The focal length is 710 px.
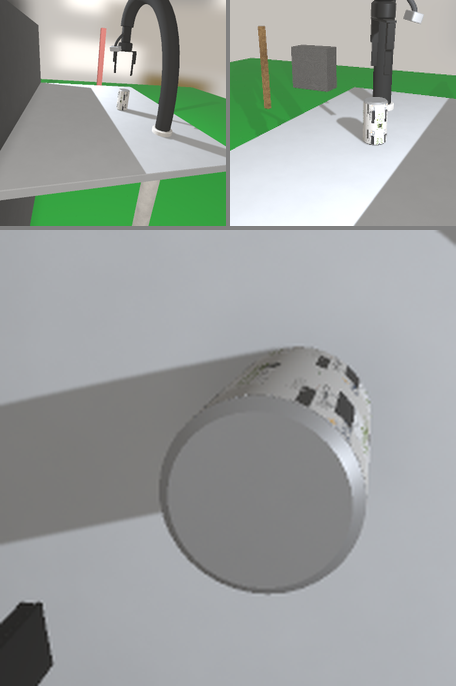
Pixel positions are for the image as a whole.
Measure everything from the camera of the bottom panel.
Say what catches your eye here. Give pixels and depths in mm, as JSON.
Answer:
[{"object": "can", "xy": [272, 473], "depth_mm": 215}]

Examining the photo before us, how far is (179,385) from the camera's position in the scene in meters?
0.341

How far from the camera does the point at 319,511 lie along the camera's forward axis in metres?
0.215

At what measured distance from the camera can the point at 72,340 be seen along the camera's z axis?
13.61 inches

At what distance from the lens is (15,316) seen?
1.144 ft
